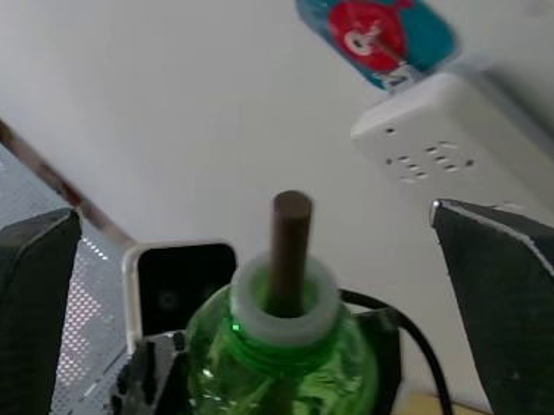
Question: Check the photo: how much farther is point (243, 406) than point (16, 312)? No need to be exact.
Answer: Just about 48 mm.

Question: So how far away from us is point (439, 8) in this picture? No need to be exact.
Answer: Looks like 258 mm.

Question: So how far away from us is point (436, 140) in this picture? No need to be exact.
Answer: 282 mm from the camera.

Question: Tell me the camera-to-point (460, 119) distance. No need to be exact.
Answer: I'd estimate 263 mm.

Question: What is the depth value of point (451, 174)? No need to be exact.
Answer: 297 mm.

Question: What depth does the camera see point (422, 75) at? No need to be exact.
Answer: About 295 mm from the camera.

